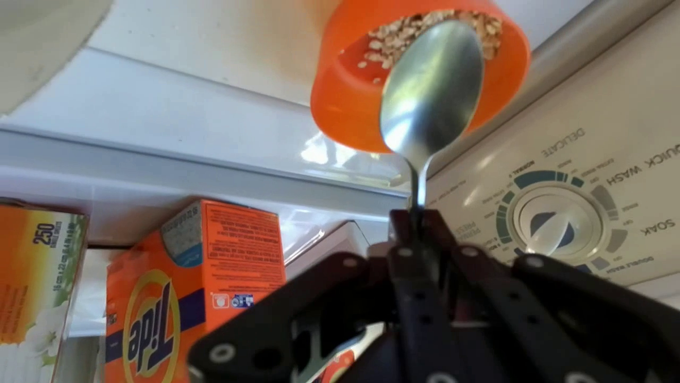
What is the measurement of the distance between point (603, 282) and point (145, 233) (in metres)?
0.45

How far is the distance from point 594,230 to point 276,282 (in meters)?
0.29

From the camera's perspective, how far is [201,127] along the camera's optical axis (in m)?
0.29

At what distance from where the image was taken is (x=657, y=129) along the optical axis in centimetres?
24.2

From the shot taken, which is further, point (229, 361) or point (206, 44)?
point (206, 44)

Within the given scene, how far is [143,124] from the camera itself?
0.926 ft

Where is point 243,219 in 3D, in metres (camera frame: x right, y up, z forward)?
(-0.103, -0.028, 0.401)

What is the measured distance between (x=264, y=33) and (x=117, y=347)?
0.40 meters

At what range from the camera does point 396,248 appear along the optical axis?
0.13 meters

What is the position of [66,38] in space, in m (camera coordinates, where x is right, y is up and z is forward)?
(-0.125, 0.070, 0.176)

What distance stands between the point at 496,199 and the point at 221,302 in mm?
256

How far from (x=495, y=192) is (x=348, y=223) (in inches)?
8.01

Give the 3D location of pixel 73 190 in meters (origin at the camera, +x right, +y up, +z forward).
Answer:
(-0.239, 0.002, 0.344)

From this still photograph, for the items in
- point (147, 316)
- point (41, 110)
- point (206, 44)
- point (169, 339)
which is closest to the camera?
point (206, 44)

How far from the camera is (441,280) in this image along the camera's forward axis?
136 millimetres

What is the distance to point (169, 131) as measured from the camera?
292 mm

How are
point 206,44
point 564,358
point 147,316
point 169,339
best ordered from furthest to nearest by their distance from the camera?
point 147,316, point 169,339, point 206,44, point 564,358

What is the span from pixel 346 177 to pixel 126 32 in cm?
22.4

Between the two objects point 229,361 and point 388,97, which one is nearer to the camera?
point 229,361

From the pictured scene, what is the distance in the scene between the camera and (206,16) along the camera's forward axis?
210 mm

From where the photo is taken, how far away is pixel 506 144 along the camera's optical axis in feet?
1.04

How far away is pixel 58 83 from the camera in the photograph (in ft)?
0.78

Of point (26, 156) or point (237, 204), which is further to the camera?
point (237, 204)
